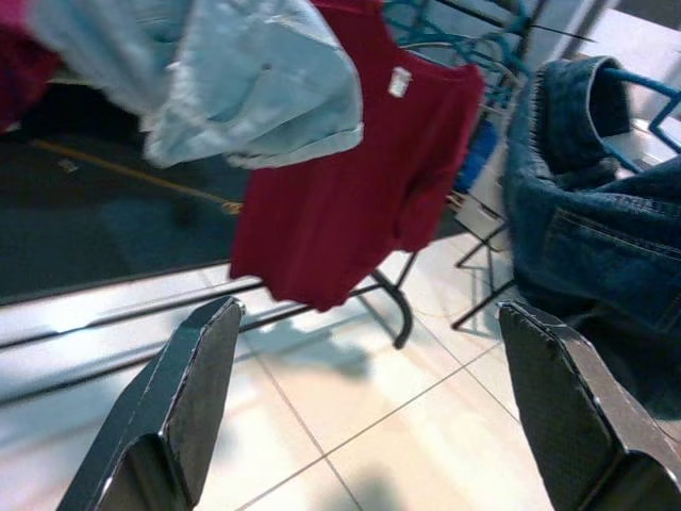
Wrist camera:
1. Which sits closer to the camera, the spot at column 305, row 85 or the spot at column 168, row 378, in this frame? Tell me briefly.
The spot at column 168, row 378.
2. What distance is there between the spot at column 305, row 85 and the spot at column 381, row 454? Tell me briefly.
Close to 73.4 cm.
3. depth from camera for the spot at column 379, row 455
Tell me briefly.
Approximately 89.3 cm.
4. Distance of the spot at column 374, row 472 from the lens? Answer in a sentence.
The spot at column 374, row 472 sits about 86.5 cm away.
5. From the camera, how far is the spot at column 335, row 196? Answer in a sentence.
That's 78.6 cm.
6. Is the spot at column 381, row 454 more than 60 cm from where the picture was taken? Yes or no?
yes
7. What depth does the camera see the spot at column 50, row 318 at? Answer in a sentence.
The camera is 81.8 cm from the spot at column 50, row 318.
